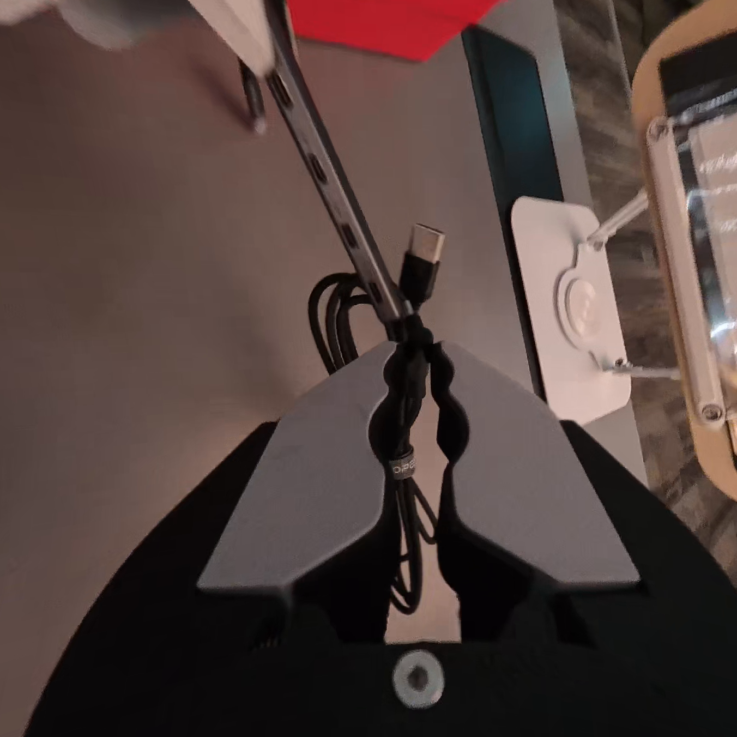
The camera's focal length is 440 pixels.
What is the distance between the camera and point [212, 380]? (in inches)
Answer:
Close to 10 inches.
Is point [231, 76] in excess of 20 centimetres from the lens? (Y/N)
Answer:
Y
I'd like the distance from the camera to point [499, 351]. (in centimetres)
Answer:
37 centimetres.
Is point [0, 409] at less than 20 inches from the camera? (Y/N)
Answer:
Y
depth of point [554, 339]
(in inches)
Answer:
It's about 16 inches away.
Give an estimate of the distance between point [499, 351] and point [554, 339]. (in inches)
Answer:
It comes to 3 inches.
